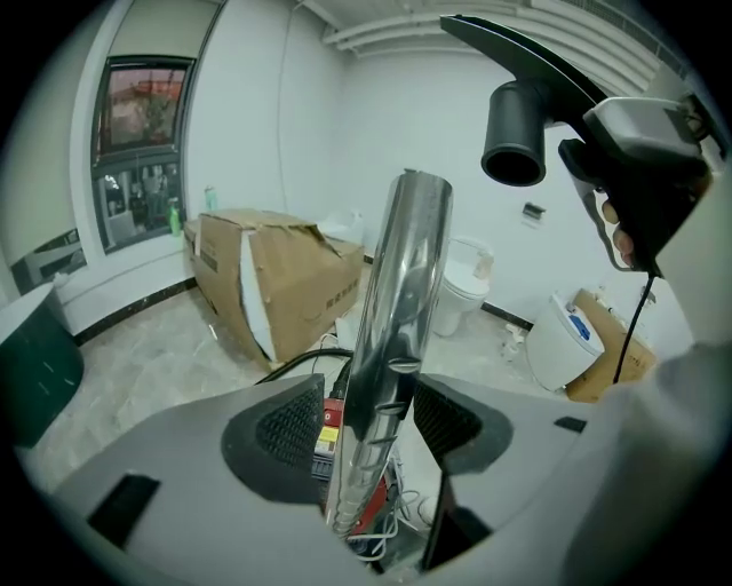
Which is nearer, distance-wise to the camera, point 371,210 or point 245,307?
point 245,307

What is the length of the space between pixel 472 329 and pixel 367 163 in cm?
187.3

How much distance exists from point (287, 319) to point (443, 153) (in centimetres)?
176.2

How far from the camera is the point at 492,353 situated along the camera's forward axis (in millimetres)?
1074

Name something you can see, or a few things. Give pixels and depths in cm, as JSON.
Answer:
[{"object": "torn cardboard box", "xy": [275, 286], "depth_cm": 54.4}, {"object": "shiny metal vacuum wand", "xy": [402, 286], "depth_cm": 7.3}]

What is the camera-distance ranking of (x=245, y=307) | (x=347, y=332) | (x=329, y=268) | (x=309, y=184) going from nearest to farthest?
1. (x=245, y=307)
2. (x=329, y=268)
3. (x=347, y=332)
4. (x=309, y=184)

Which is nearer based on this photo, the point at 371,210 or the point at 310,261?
the point at 310,261

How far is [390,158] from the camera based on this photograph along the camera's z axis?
144.7 centimetres

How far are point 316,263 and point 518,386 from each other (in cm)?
143.2

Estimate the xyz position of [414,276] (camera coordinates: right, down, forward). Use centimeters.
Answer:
(2.0, -0.6, 7.3)

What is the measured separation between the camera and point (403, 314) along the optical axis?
7.3 centimetres

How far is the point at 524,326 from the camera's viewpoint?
4.499ft

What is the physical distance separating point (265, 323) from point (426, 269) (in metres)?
0.66

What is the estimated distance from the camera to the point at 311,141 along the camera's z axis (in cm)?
139.9

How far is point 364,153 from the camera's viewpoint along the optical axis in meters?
1.52

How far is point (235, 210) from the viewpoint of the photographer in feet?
2.27

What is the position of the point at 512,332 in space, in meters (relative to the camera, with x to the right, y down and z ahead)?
(1.336, 0.400, 1.299)

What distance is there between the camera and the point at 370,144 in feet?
4.79
